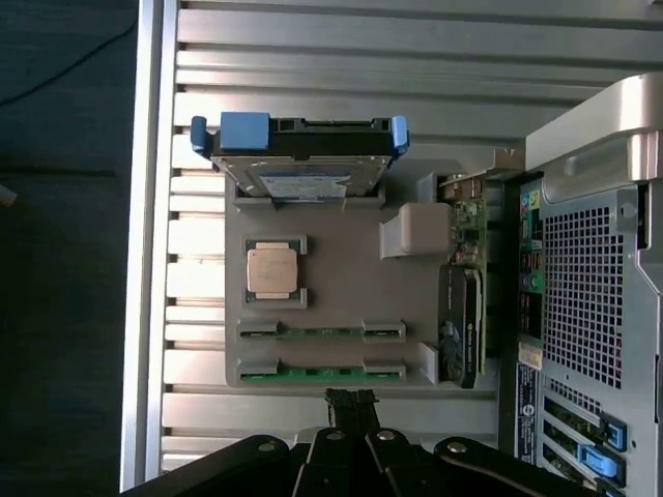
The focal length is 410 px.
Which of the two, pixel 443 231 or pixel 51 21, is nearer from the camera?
pixel 443 231

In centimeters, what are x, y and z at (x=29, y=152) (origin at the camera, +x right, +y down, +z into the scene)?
(-92.8, -31.0, 124.3)

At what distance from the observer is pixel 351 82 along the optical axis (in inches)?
15.22

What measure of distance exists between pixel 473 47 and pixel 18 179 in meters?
1.389

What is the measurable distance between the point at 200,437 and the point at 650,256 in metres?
0.375

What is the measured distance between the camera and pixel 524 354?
35.1cm

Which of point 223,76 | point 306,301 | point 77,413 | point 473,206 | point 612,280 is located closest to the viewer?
point 612,280

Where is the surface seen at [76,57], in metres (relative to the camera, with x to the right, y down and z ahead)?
(-0.796, -0.613, 1.261)

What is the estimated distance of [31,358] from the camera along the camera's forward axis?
3.988 ft

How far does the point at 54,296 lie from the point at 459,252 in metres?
1.306

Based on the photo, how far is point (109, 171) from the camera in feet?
4.066

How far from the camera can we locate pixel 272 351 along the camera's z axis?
370 millimetres

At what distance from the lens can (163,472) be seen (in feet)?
1.227

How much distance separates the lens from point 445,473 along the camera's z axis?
0.097m

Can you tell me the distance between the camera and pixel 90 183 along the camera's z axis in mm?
1238

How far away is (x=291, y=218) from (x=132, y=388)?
215 millimetres

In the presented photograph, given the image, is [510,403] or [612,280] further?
[510,403]

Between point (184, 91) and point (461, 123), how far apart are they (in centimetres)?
26.5

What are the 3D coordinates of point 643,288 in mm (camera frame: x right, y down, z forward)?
(173, 19, 223)

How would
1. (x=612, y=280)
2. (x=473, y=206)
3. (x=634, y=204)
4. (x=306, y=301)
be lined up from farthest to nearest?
(x=306, y=301) > (x=473, y=206) > (x=612, y=280) > (x=634, y=204)

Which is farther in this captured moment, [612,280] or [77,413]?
[77,413]

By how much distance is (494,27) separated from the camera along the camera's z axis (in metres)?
0.390

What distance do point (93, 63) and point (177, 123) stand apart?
1162 millimetres
